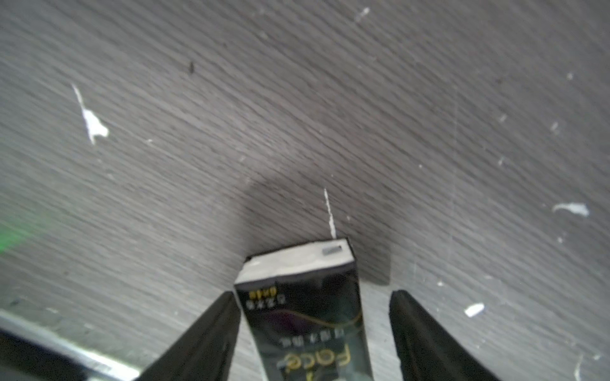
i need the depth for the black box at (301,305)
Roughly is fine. 8 centimetres
